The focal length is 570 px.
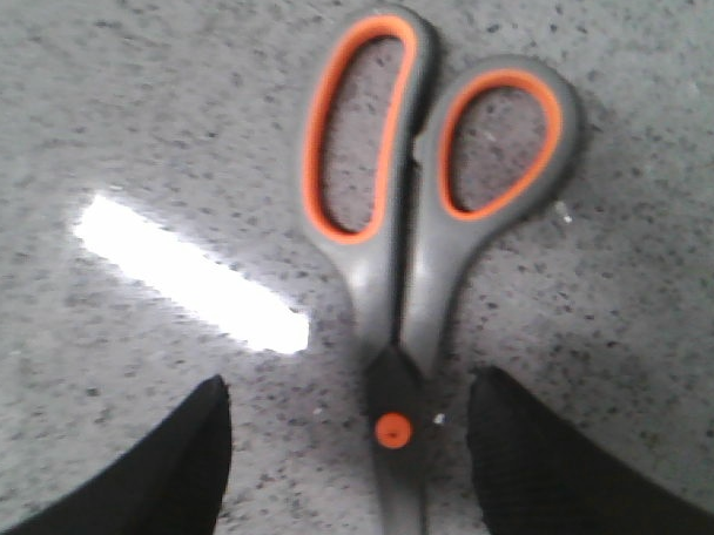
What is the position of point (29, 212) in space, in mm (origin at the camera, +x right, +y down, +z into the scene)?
(-104, -17, 184)

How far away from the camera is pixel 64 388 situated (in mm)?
182

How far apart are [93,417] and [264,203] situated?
86mm

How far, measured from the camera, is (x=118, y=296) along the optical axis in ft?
0.592

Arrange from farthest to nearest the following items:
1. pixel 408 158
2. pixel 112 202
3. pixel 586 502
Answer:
pixel 112 202 → pixel 408 158 → pixel 586 502

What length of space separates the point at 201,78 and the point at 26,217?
0.072 metres

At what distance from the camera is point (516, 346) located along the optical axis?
16.8 cm

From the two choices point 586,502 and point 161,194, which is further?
point 161,194

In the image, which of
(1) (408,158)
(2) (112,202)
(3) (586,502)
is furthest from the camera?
(2) (112,202)

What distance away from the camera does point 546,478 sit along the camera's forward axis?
78 mm

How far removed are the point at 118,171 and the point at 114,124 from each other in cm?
1.5

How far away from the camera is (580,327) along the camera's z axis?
0.165 metres

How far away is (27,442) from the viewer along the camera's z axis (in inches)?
7.22

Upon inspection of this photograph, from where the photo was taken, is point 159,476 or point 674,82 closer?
point 159,476

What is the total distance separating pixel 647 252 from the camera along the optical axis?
0.537 ft

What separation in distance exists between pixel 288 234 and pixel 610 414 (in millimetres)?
106

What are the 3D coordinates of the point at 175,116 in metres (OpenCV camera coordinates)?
(-0.057, -0.047, 0.179)

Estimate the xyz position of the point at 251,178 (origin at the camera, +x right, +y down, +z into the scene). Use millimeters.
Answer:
(-32, -27, 176)

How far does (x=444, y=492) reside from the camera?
0.556ft

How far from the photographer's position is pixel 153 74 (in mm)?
180

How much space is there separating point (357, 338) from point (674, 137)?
106 mm

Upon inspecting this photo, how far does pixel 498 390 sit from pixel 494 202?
0.070 m
